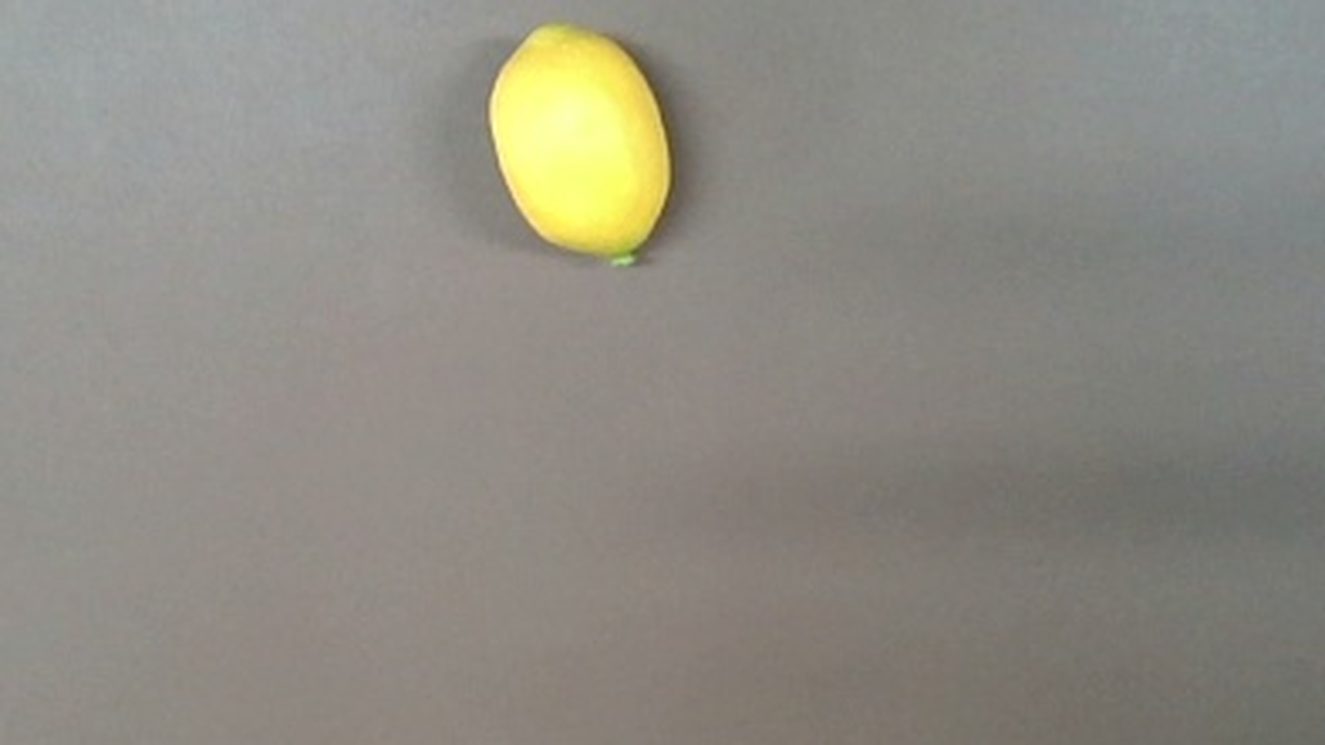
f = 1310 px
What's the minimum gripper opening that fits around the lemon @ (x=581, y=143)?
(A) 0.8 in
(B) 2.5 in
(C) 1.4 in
(B) 2.5 in
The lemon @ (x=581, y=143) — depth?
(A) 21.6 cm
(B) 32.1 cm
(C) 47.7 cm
(C) 47.7 cm
